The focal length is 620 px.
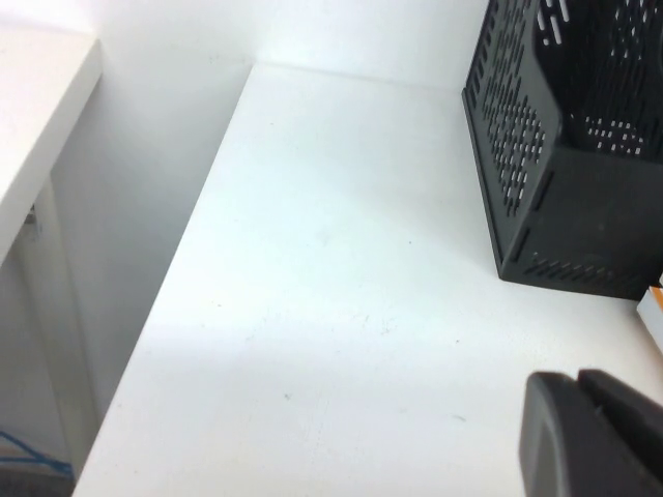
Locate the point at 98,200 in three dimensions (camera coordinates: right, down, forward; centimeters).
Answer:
(-23.8, -5.9, 65.6)

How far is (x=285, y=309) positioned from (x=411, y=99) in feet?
0.953

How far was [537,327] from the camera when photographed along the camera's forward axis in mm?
361

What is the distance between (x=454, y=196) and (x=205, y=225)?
18.1cm

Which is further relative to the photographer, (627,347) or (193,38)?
(193,38)

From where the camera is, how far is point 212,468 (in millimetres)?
266

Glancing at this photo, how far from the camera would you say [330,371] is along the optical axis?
314 mm

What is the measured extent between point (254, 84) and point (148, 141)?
0.140 meters

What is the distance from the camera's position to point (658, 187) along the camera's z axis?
344mm

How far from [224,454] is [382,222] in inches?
7.80

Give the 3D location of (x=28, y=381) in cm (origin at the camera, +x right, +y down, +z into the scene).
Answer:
(-34.7, 14.5, 73.3)

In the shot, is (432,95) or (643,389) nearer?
(643,389)

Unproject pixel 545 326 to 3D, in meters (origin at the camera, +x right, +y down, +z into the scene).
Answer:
(0.126, 0.040, 0.363)

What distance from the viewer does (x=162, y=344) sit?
311mm

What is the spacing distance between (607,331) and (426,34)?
307 mm

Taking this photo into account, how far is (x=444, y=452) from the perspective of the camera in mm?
288

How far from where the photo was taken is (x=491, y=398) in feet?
1.041

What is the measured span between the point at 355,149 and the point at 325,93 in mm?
88

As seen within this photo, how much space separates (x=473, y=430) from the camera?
301mm

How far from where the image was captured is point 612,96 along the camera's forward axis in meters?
0.495

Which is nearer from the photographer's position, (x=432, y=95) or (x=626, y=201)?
(x=626, y=201)
